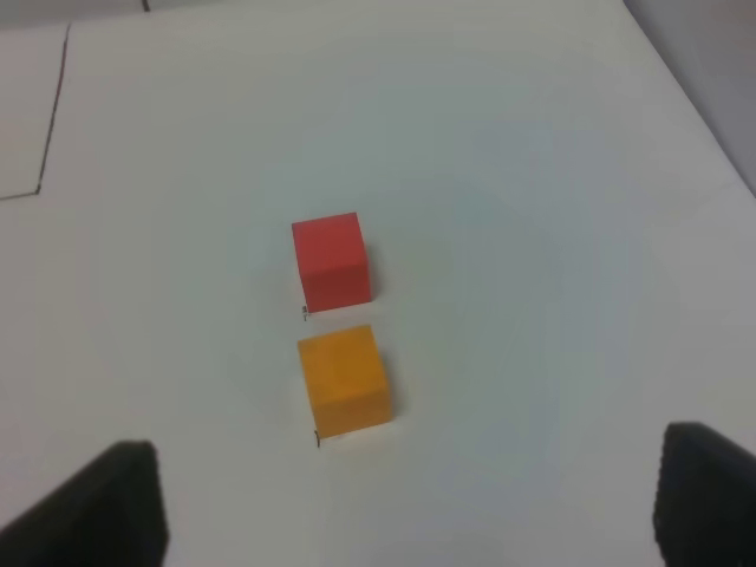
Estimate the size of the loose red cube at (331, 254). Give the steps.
Actual size ≈ 5.6 cm
Endpoints: (325, 218), (341, 306)
Apparent size = √((341 - 325)² + (306 - 218)²) = 89 px
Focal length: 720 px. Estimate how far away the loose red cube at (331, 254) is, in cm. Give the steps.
Distance from the camera = focal length × actual size / apparent size = 720 × 5.6 / 89 = 45.3 cm
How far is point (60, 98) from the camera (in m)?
0.604
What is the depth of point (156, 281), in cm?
47.4
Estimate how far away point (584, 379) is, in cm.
41.6
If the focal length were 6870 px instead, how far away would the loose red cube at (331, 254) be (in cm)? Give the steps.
Distance from the camera = focal length × actual size / apparent size = 6870 × 5.6 / 89 = 432.3 cm
